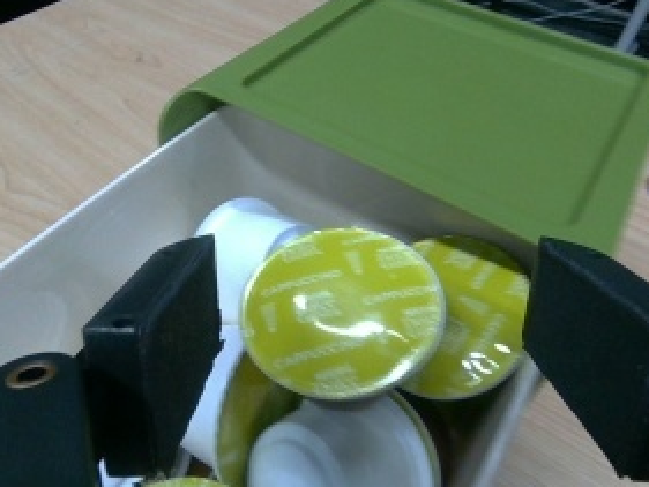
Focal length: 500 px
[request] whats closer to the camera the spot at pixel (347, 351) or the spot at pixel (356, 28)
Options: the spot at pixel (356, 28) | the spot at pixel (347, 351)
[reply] the spot at pixel (347, 351)
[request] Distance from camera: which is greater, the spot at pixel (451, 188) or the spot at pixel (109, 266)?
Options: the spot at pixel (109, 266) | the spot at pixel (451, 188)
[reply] the spot at pixel (109, 266)
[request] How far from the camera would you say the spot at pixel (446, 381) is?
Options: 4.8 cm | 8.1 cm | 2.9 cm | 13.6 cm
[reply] 13.6 cm
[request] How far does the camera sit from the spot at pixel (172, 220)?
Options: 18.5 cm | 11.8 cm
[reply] 18.5 cm
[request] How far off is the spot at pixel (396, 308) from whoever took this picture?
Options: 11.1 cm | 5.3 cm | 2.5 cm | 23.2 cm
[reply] 11.1 cm
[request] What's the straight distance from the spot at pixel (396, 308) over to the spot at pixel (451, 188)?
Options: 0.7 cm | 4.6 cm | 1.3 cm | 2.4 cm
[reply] 4.6 cm
